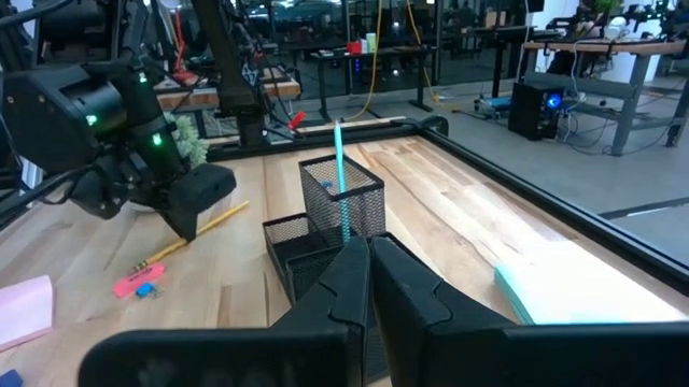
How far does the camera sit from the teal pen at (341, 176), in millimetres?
373 millimetres
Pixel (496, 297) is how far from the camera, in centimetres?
32.1 centimetres
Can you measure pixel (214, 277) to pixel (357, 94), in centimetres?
476.2 centimetres
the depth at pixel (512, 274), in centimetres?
32.2 centimetres
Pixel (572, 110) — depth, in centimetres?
314.7 centimetres
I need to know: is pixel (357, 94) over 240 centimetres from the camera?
Yes
